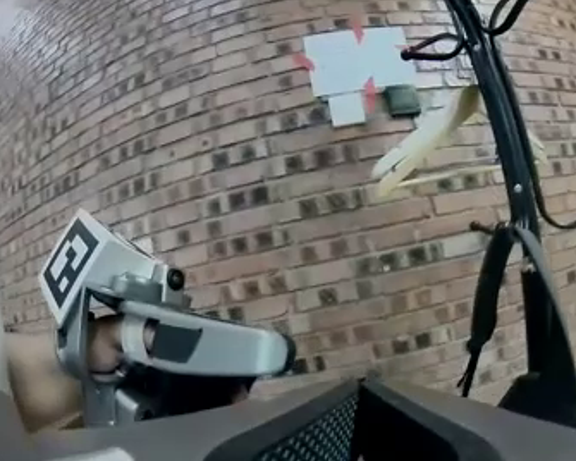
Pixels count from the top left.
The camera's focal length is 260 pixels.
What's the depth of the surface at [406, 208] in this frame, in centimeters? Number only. 62.7
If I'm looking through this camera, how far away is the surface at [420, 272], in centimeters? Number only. 61.3
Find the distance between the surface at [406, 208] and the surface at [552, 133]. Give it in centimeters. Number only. 57.9
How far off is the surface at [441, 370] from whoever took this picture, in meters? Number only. 0.589
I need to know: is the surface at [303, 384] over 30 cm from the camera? yes
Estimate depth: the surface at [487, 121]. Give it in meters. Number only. 0.580
